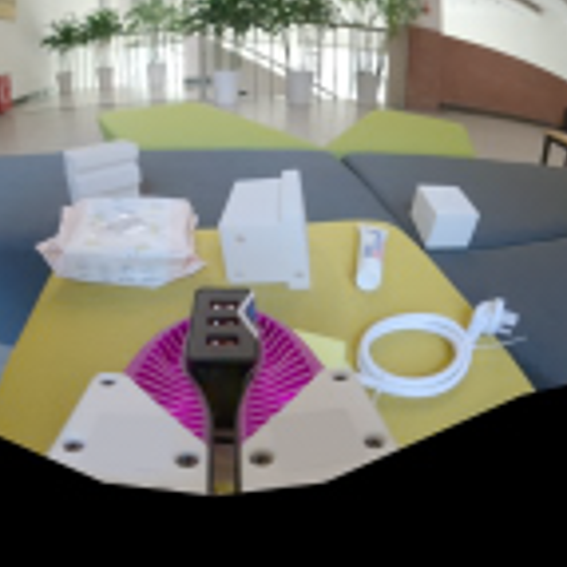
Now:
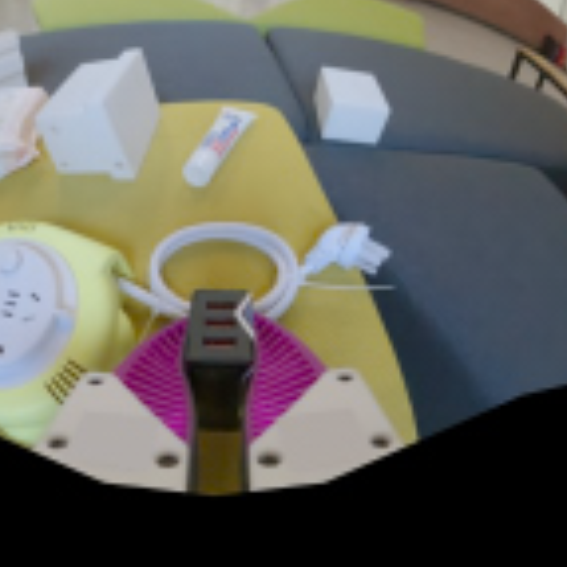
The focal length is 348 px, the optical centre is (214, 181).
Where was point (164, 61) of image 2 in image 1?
hidden
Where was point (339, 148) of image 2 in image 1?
[443, 254]
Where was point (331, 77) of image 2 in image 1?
[428, 193]
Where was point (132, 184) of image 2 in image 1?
[308, 291]
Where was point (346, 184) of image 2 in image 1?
[457, 281]
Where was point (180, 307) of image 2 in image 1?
[398, 382]
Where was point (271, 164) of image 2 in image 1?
[413, 268]
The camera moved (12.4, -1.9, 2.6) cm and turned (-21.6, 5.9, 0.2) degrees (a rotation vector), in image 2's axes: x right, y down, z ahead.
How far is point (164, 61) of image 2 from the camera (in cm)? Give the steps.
Same point in image 1: hidden, so can't triangulate
Depth by eye ≈ 58.6 cm
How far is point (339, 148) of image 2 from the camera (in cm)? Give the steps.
Same point in image 1: (443, 254)
Lens distortion: too large to triangulate
Depth by eye ≈ 42.4 cm
